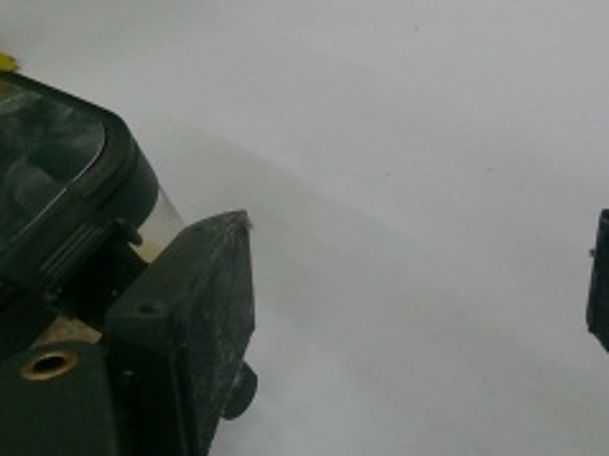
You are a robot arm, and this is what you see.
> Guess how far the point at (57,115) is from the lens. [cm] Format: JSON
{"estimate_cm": 15.2}
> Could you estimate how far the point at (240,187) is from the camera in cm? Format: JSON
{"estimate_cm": 24.6}
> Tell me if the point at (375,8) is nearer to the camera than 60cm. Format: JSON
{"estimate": true}
